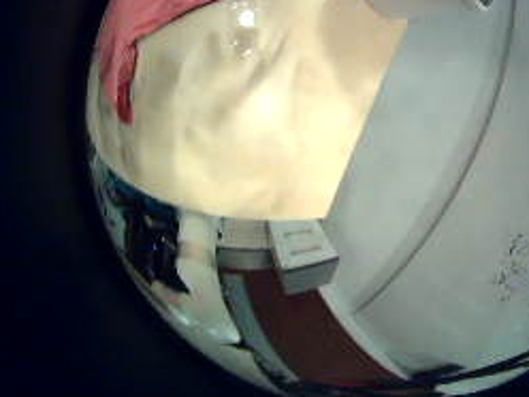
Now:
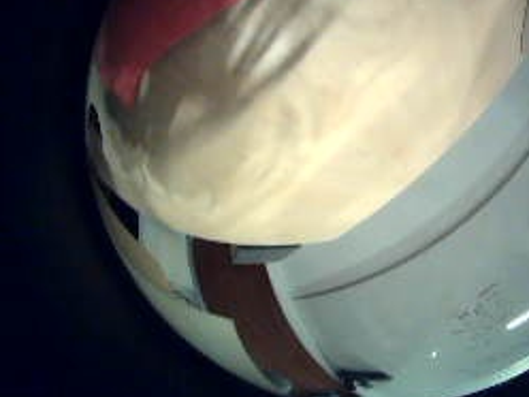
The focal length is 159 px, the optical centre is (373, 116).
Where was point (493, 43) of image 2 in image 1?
[333, 38]
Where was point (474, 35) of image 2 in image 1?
[306, 46]
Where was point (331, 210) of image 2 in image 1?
[292, 175]
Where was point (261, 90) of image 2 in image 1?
[226, 110]
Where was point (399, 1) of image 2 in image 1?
[253, 63]
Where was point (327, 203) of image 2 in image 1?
[284, 168]
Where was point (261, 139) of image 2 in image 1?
[232, 129]
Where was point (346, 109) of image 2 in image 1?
[257, 108]
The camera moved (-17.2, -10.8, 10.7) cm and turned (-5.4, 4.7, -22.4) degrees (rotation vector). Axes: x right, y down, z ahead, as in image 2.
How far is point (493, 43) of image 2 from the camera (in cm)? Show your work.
In image 1: (333, 38)
Lens distortion: too large to triangulate
Estimated depth ≈ 15.1 cm
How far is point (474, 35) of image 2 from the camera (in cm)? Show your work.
In image 1: (306, 46)
Lens distortion: too large to triangulate
Estimated depth ≈ 12.5 cm
